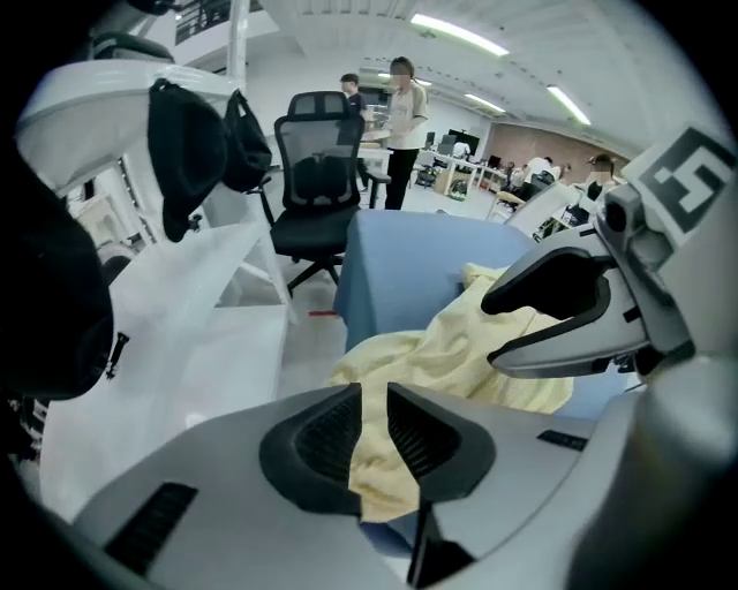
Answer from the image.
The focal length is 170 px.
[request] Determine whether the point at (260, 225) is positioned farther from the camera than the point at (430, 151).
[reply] No.
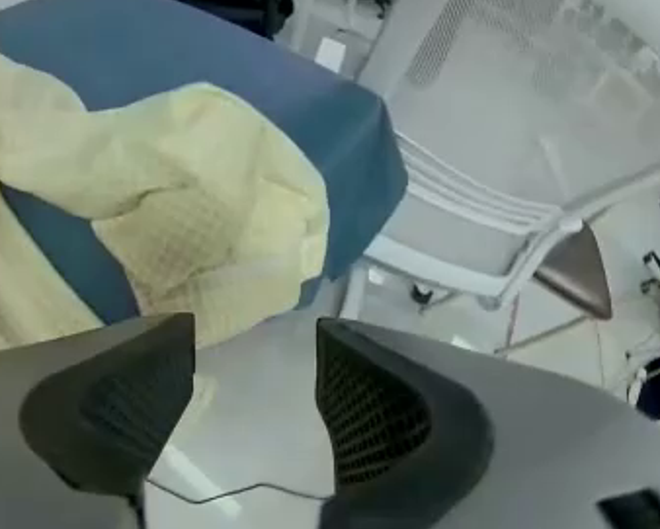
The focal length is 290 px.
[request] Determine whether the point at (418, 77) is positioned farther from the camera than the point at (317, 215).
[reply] Yes.
